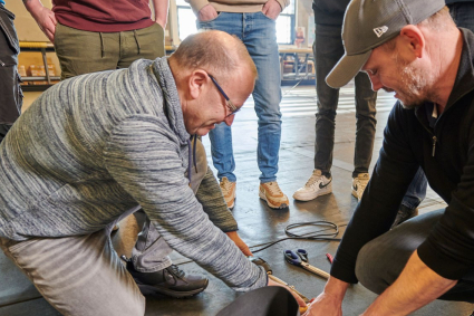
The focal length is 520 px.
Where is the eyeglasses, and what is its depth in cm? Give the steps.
Position in the image: (225, 96)
Endpoints: (210, 74), (235, 113)
Span in the image = √((235 − 210)² + (113 − 74)²) = 46 px
Real span ≈ 12.3 cm
Distance from the camera = focal length × real span ÷ span in the image = 520 × 12.3 ÷ 46 = 139.0 cm
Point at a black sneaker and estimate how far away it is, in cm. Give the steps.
Position in the image: (167, 281)
Endpoints: (128, 271), (205, 287)
Span in the image = √((205 − 128)² + (287 − 271)²) = 79 px
Real span ≈ 27.2 cm
Distance from the camera = focal length × real span ÷ span in the image = 520 × 27.2 ÷ 79 = 179.0 cm
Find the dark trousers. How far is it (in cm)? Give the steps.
Position in the image: (330, 104)
Endpoints: (327, 26), (352, 175)
Span in the image = √((352 − 327)² + (175 − 26)²) = 151 px
Real span ≈ 77.8 cm
Distance from the camera = focal length × real span ÷ span in the image = 520 × 77.8 ÷ 151 = 267.9 cm
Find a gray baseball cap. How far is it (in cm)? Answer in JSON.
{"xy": [383, 18], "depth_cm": 117.6}
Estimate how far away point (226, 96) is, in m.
1.328
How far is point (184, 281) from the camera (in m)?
1.790
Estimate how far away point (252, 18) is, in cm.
245.6
